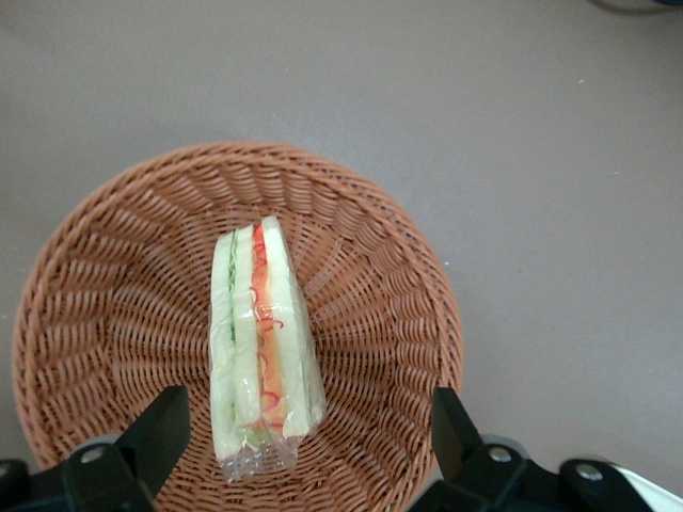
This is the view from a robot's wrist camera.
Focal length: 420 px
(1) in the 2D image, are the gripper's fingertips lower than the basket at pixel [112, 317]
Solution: Yes.
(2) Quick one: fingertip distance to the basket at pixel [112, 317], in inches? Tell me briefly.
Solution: Measured at the fingertips, my distance to the basket at pixel [112, 317] is 8.5 in.
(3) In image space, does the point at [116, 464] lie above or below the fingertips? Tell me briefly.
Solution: In the frame, the point at [116, 464] is below the fingertips.
